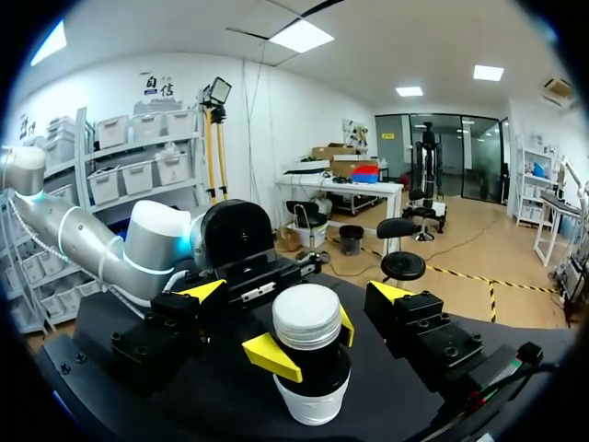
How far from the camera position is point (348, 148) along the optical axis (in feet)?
10.57

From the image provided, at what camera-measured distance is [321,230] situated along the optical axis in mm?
2224

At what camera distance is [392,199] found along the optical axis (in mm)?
1552

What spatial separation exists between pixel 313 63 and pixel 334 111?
4.260 ft

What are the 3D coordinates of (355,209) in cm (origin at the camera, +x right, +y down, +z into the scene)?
(93.9, -19.1, 316.1)

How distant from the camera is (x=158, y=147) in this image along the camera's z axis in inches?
55.14

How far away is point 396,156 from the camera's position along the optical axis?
484.2cm

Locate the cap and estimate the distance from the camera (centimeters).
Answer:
[307,316], 9.6 centimeters

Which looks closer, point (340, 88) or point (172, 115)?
point (172, 115)

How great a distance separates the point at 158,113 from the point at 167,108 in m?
0.54

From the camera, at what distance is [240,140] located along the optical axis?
7.355ft

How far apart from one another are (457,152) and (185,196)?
5.75m

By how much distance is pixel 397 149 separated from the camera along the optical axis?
4762mm

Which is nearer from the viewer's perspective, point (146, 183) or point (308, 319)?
point (308, 319)

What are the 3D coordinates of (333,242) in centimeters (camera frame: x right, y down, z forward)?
(41.2, 26.4, 232.4)

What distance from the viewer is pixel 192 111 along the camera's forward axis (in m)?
1.34

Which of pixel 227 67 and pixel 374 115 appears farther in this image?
pixel 374 115

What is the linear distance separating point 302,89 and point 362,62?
3.770 feet
